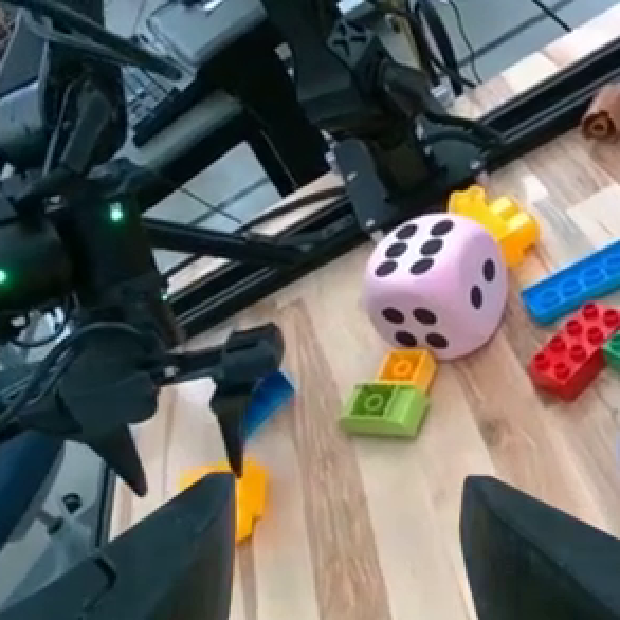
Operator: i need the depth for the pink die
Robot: 46.3 centimeters
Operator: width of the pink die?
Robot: 10.3 centimeters
